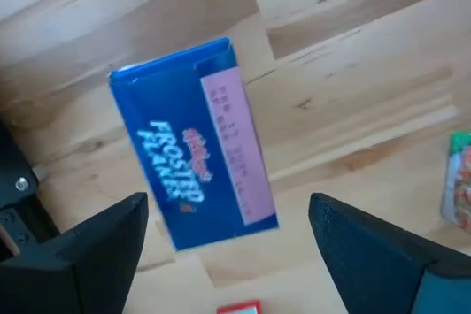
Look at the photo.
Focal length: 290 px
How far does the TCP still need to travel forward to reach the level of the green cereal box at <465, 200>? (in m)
0.093
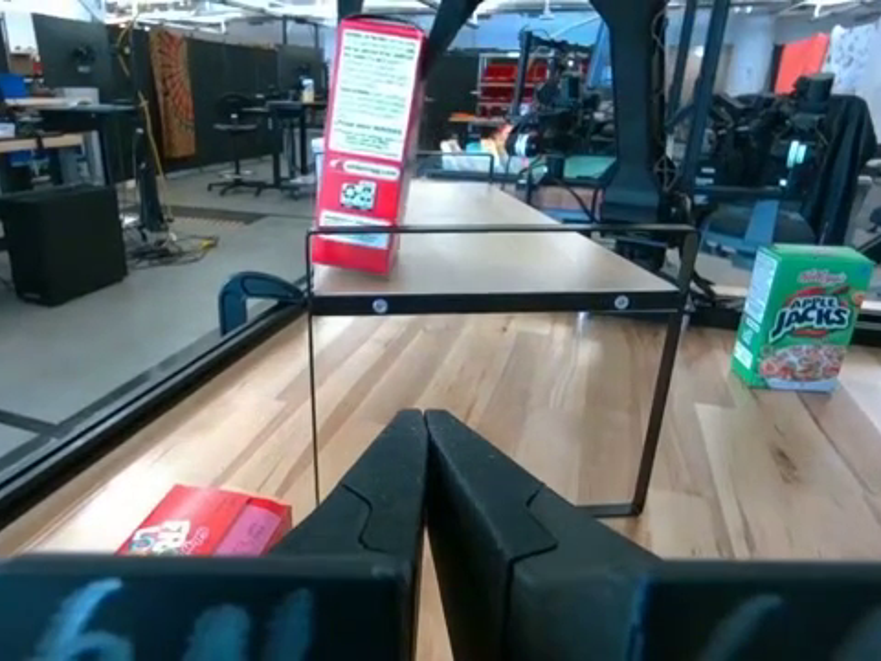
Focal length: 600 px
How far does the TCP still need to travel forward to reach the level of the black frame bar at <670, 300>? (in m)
0.206
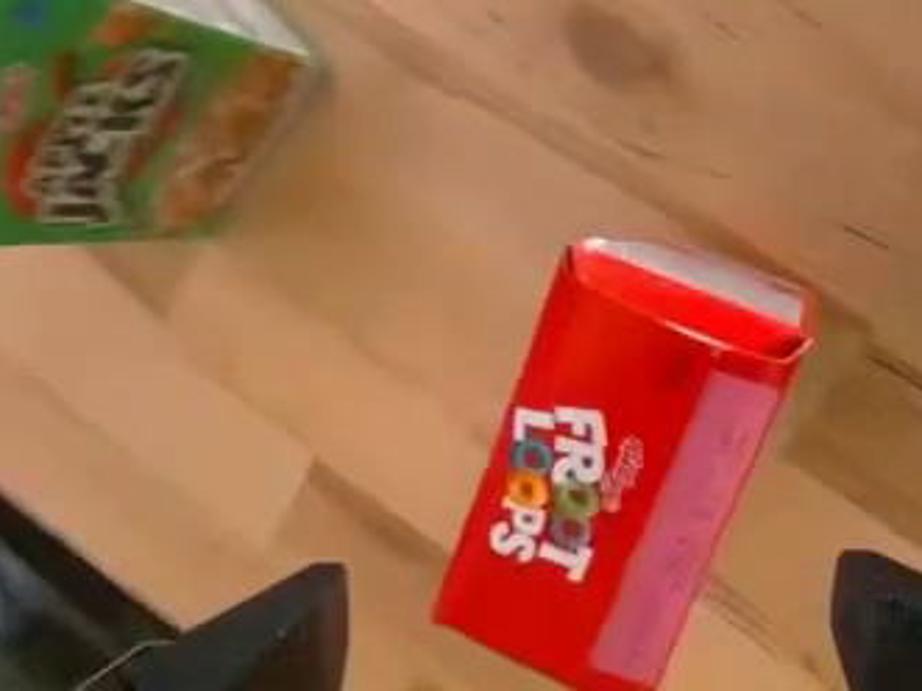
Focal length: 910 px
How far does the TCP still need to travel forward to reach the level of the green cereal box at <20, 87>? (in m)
0.106
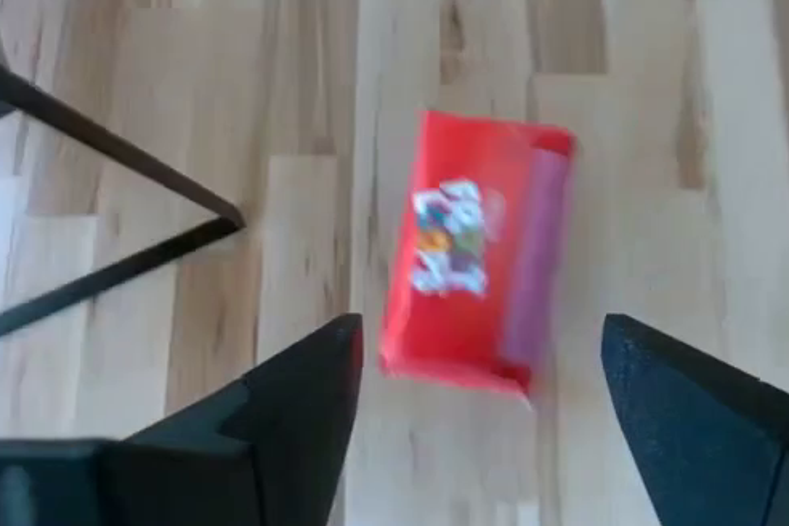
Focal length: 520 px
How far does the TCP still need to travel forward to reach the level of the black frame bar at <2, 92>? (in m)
0.030
